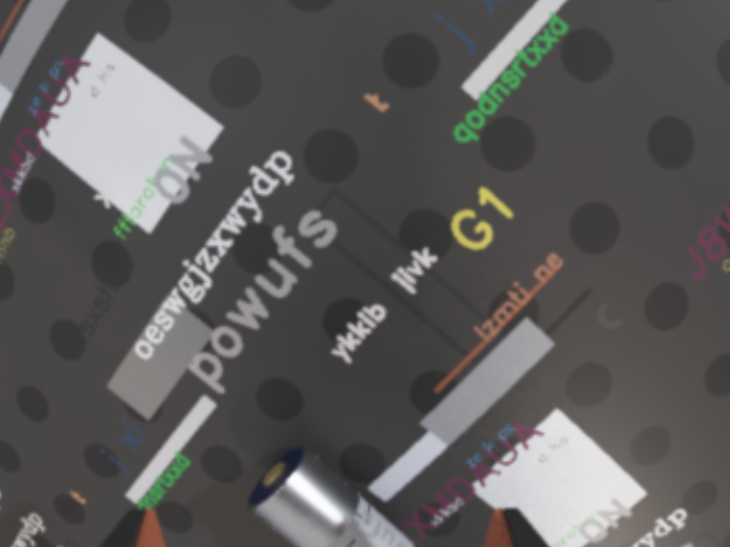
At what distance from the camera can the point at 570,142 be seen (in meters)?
0.151

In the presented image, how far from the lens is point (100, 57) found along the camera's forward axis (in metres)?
0.154

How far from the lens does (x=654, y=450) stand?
171mm

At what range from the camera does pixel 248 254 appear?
166 mm

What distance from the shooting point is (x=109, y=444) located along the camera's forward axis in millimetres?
188

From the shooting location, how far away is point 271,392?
0.177 m

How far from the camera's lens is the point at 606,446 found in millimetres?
172

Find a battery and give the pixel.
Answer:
(331, 525)

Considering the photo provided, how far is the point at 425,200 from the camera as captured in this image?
0.158 metres
